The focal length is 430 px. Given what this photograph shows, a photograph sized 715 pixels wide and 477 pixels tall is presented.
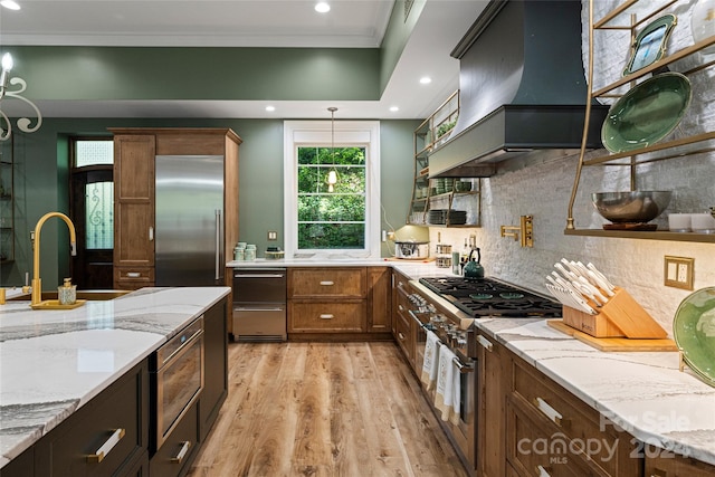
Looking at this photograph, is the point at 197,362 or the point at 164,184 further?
the point at 164,184

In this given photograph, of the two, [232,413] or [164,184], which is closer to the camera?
[232,413]

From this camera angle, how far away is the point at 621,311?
1.61 meters

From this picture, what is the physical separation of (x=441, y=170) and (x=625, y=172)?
134 centimetres

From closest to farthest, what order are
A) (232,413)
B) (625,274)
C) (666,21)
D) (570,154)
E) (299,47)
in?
(666,21), (625,274), (570,154), (232,413), (299,47)

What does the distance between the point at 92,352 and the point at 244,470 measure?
122cm

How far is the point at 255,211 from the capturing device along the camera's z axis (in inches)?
211

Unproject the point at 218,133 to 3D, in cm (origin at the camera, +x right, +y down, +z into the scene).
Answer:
(-151, -114, 470)

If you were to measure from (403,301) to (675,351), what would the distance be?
2594 mm

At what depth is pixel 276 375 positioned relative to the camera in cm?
377

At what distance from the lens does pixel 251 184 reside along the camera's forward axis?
17.5 ft

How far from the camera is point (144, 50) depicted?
4.54m

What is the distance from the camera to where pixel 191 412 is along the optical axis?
87.7 inches

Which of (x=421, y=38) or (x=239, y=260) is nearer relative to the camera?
(x=421, y=38)

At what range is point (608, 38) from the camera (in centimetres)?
204

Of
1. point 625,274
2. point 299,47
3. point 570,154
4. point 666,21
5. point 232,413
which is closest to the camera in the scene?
point 666,21

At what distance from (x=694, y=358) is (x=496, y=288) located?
1.55 meters

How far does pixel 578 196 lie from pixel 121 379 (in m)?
2.22

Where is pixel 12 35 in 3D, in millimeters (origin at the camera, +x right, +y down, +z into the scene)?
(-3508, -2070, 4402)

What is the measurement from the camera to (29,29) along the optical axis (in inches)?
171

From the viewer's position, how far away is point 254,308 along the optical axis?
4.78 metres

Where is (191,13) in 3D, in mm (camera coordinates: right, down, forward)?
(-1554, -2103, 4051)

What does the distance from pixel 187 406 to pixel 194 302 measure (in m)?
0.56
